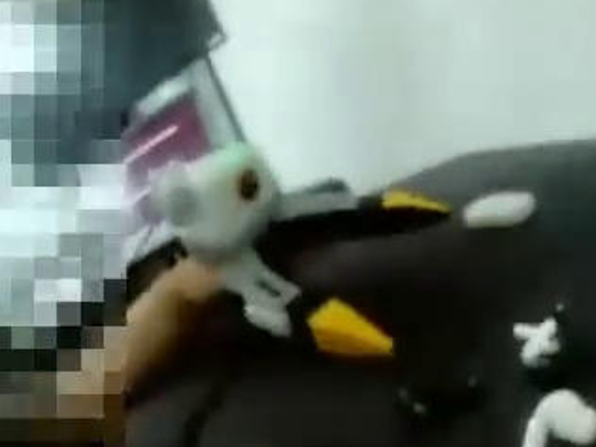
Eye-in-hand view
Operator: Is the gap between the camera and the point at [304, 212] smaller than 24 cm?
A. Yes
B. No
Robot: B
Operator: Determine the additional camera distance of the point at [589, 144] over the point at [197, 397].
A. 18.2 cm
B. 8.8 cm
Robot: A
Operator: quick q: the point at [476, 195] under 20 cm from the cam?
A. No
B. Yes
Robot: A
